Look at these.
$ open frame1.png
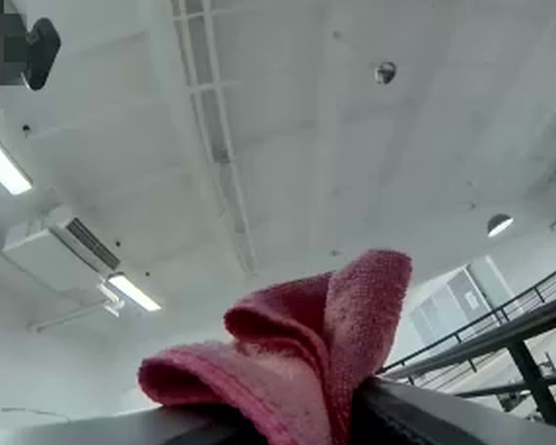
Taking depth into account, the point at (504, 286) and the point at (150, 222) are 6.51 m apart.
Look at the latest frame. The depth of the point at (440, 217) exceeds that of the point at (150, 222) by 1.89 m.
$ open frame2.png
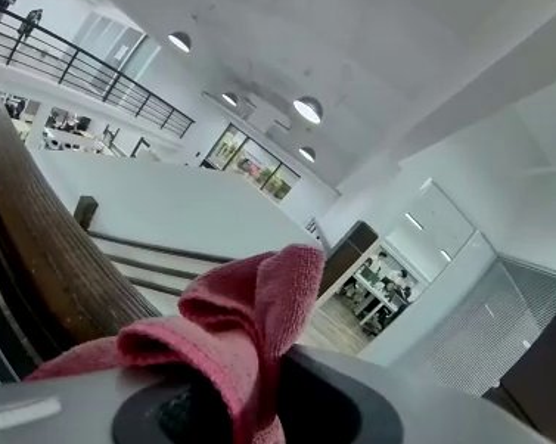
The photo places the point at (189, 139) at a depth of 7.39 m.
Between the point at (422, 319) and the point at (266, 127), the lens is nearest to the point at (422, 319).
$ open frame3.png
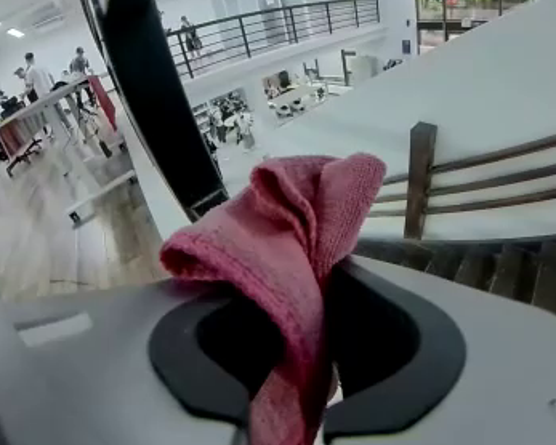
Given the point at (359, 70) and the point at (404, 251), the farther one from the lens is the point at (359, 70).
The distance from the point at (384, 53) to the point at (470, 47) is 6.73 m.
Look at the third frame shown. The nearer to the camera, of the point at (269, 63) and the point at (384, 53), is the point at (269, 63).
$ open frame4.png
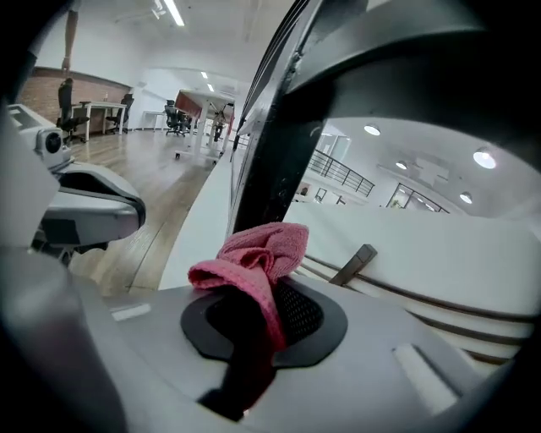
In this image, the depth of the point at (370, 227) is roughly 1.14 m.
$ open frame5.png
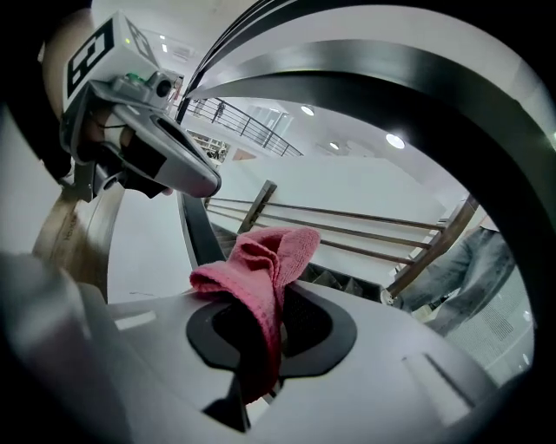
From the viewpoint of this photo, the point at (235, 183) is 2.62 m away.
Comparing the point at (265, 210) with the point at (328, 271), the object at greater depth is the point at (265, 210).
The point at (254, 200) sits 2.16 m from the camera.
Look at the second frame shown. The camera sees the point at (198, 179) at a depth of 1.53 m.
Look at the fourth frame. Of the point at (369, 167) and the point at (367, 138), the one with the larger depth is the point at (369, 167).
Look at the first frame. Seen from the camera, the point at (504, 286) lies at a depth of 4.95 m.
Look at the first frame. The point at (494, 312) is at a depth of 4.55 m.
